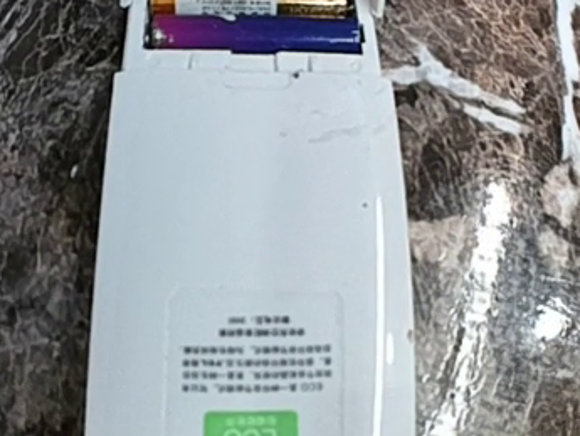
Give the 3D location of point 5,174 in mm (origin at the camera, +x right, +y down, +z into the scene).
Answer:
(-60, -9, 112)

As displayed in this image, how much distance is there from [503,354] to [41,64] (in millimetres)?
120

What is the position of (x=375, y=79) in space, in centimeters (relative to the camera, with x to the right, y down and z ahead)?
(1.7, -2.6, 10.9)

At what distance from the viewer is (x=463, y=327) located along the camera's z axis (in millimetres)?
114

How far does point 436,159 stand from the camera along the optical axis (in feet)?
0.41

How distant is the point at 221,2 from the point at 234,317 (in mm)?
64

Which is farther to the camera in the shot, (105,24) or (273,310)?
(105,24)

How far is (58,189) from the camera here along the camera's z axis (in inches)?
4.43

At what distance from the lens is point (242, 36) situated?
11.0cm

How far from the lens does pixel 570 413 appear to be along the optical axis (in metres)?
0.11

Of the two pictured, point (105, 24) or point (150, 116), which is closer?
point (150, 116)

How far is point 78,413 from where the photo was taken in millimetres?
100

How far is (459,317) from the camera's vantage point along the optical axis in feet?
0.38

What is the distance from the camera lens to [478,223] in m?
0.12

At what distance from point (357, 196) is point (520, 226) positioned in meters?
0.05

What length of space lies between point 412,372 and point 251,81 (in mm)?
60

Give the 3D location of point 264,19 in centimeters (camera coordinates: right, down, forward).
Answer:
(-0.4, -4.0, 11.2)

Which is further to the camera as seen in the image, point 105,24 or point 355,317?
point 105,24

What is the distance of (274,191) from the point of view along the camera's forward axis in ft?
0.33

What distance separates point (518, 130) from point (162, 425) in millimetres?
101

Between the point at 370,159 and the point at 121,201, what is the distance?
0.04m
